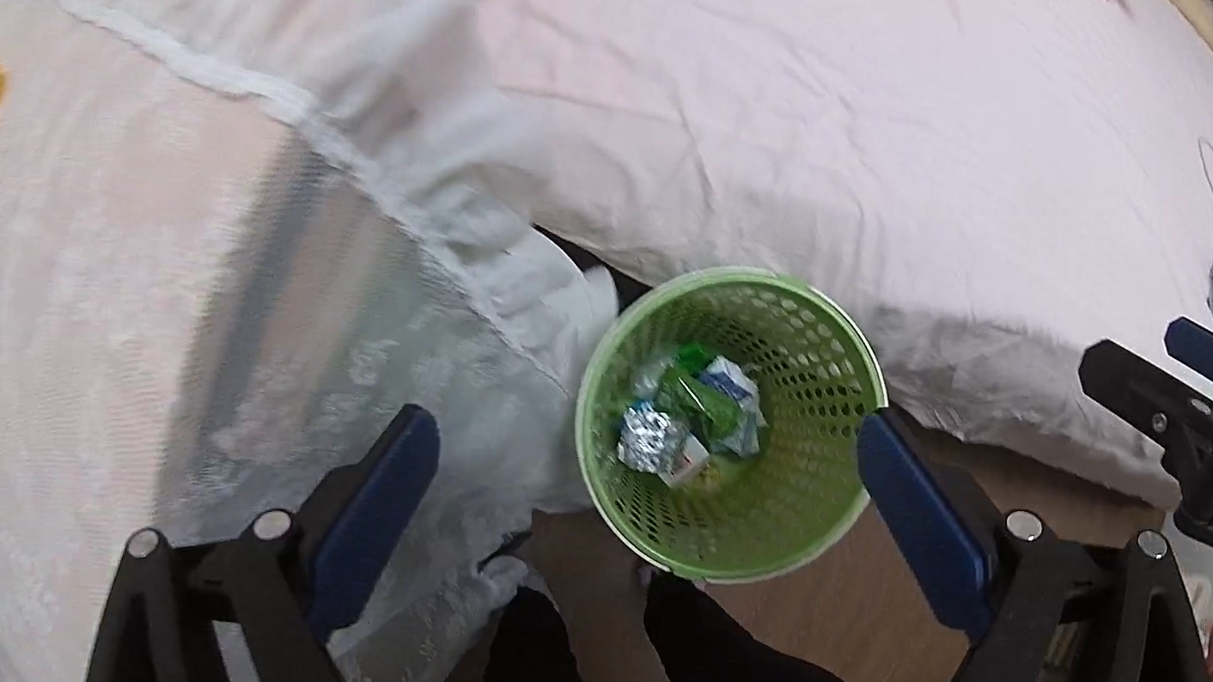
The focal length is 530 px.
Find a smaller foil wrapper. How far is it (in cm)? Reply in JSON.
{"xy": [654, 437], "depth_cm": 59.5}
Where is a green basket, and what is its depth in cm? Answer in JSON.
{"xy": [753, 519], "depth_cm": 50.5}
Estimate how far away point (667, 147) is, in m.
0.50
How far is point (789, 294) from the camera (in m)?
0.45
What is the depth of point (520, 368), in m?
0.37
